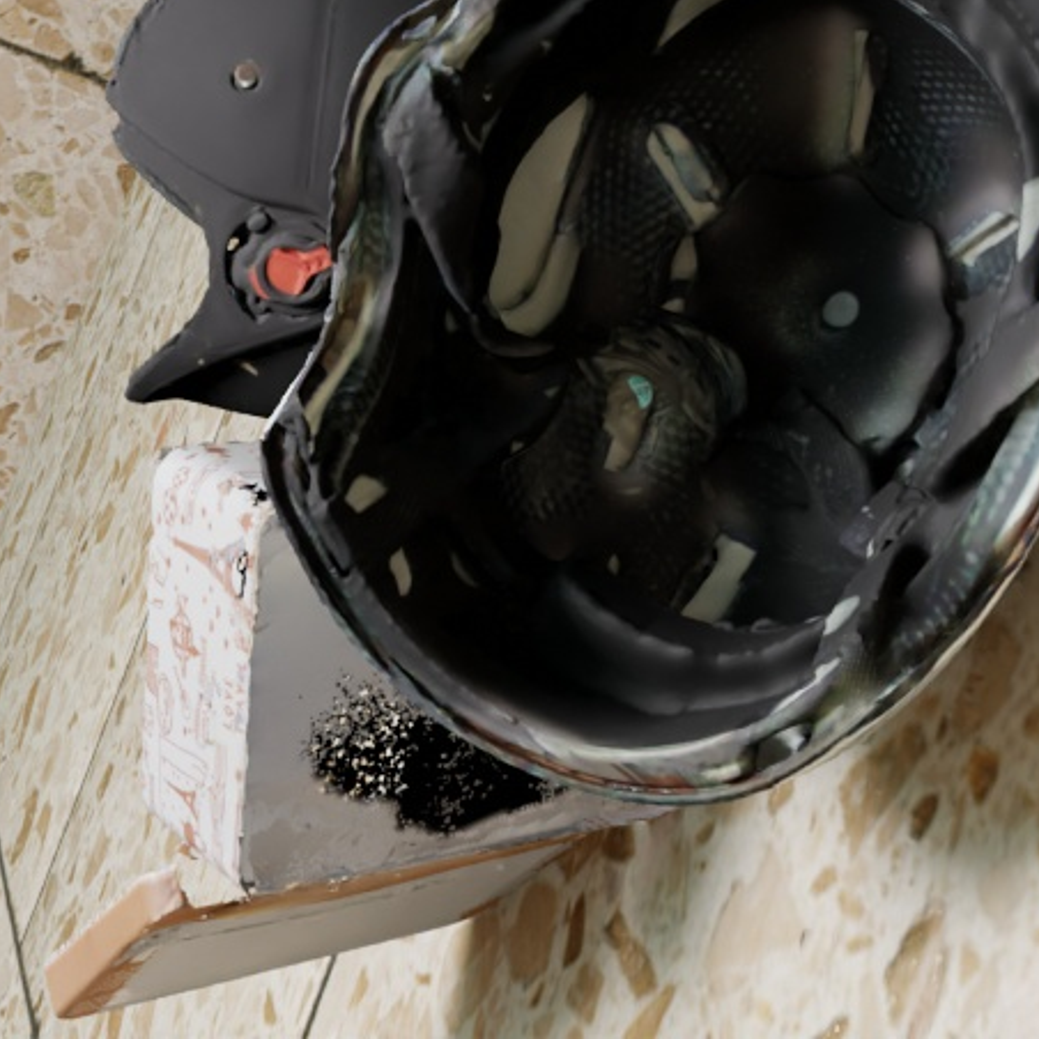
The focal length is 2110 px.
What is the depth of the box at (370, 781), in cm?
73.1
